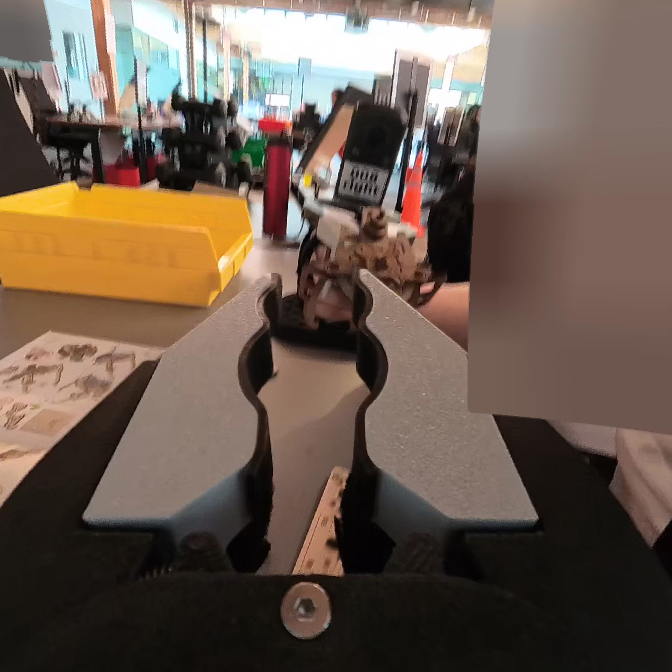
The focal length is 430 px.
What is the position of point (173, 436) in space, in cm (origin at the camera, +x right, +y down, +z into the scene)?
(-3.0, 1.8, 7.7)

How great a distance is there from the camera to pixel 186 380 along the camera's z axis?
0.09m

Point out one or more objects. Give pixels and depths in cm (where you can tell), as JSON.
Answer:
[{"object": "pale wooden strip", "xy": [325, 521], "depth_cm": 27.0}, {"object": "yellow plastic bin", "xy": [119, 240], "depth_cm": 48.2}, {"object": "grey counter", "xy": [59, 317], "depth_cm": 46.9}, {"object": "half-built brown laser-cut wooden model", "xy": [367, 262]}]

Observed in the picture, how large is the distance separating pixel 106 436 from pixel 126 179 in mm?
4997

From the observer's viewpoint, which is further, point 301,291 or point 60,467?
point 301,291

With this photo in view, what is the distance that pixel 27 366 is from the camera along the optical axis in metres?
0.38

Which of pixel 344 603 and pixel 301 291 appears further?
pixel 301 291

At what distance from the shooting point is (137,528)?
0.208ft

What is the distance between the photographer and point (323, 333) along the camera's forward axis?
1.537 ft

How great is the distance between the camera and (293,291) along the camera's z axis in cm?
60.7

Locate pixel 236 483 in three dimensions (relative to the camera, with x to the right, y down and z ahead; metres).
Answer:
(-0.017, 0.024, 0.070)

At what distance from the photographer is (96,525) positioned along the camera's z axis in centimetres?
6.3

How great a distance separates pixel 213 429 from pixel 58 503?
2.6 centimetres

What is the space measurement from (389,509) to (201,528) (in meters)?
0.03

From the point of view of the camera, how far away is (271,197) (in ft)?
3.15

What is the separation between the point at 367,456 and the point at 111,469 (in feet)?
0.14

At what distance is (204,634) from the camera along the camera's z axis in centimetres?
5.0
